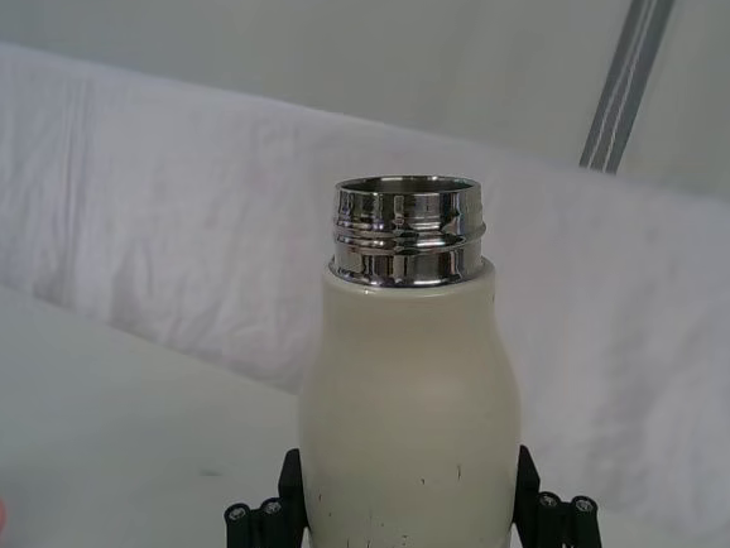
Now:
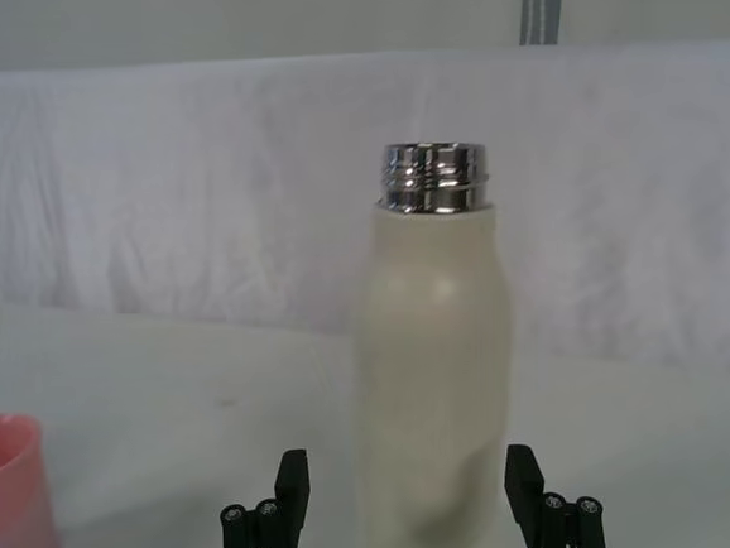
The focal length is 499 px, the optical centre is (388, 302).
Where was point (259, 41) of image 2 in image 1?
[326, 82]
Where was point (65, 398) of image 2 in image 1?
[31, 427]
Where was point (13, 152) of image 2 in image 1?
[51, 135]
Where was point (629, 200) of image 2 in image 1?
[671, 351]
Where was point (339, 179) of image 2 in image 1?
hidden
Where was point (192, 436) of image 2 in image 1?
[161, 514]
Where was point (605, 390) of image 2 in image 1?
out of view
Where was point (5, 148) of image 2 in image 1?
[44, 129]
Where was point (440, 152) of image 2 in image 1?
moved
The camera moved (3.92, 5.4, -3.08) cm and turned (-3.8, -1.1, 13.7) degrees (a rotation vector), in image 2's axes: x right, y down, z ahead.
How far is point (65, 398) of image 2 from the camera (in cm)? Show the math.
Same point in image 1: (31, 427)
Lens distortion: small
Without the rotation = (31, 427) rotated by (3.8, 1.1, -13.7) degrees = (86, 468)
Shift in y = 468 - 398 = 70 px
Pixels from centre = 468 - 302 = 166 px
Depth = (focal length * move down - pixels from centre * move ahead) / shift = (499 * 5.4 - 166 * (-3.08)) / 70 = (2694.6 - (-511.28)) / 70 = 3205.88 / 70 = 45.8 cm
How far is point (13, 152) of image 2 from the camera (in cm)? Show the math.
Same point in image 1: (51, 135)
Lens distortion: small
Without the rotation = (51, 135) rotated by (3.8, 1.1, -13.7) degrees = (25, 185)
Shift in y = 185 - 152 = 33 px
Pixels from centre = 185 - 302 = -117 px
Depth = (focal length * move down - pixels from centre * move ahead) / shift = (499 * 5.4 - (-117) * (-3.08)) / 33 = (2694.6 - 360.36) / 33 = 2334.24 / 33 = 70.7 cm
